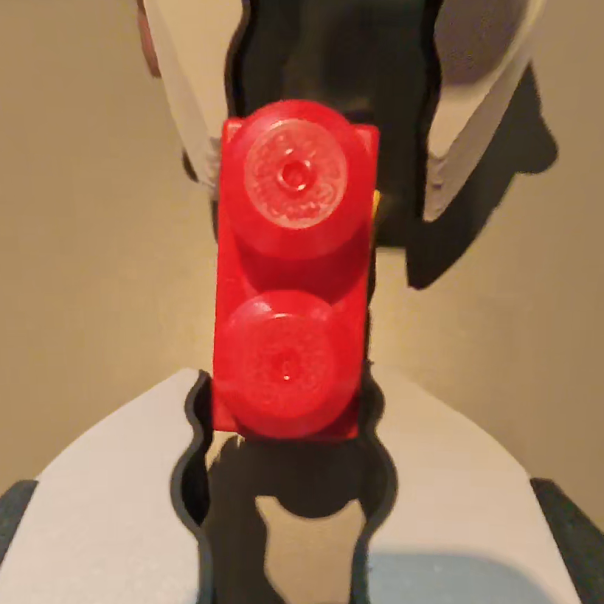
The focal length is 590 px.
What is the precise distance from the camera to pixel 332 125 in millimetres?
111

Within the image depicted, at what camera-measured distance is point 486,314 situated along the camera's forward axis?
0.628 ft

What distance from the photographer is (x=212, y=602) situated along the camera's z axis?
66mm

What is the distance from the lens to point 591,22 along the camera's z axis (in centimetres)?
22.3

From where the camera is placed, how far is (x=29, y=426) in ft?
0.604

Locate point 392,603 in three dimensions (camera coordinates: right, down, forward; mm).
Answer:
(11, 37, 67)

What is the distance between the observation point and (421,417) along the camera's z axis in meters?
0.105

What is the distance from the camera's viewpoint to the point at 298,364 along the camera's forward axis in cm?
10.4

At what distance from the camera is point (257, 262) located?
11.8 cm

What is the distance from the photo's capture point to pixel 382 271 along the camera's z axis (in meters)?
0.197
